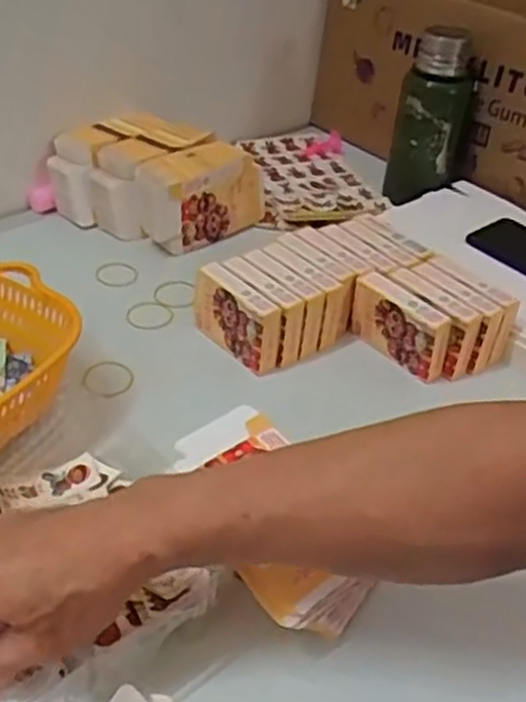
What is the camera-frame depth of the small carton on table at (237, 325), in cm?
66.8
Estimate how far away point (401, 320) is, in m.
0.670
